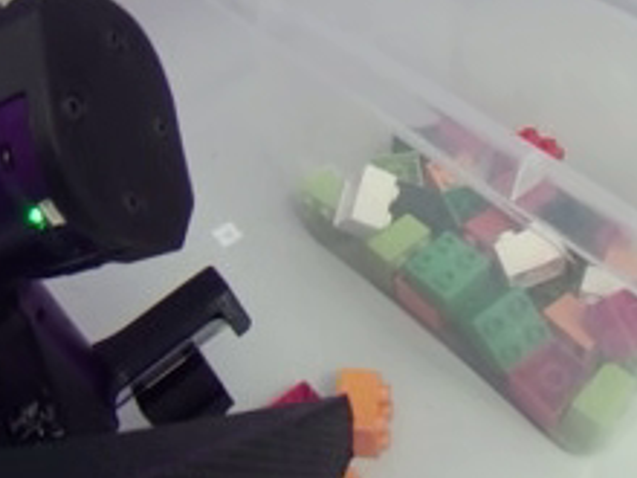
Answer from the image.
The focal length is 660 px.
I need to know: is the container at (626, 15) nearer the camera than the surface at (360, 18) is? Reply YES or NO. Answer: YES
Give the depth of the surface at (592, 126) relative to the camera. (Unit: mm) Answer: 359 mm from the camera.
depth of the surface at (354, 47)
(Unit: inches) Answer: I'd estimate 9.1 in.
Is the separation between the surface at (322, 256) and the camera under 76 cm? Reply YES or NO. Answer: YES
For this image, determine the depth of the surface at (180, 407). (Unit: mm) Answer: Looks like 230 mm.
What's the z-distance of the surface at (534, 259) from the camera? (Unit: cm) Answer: Depth: 21.7 cm.
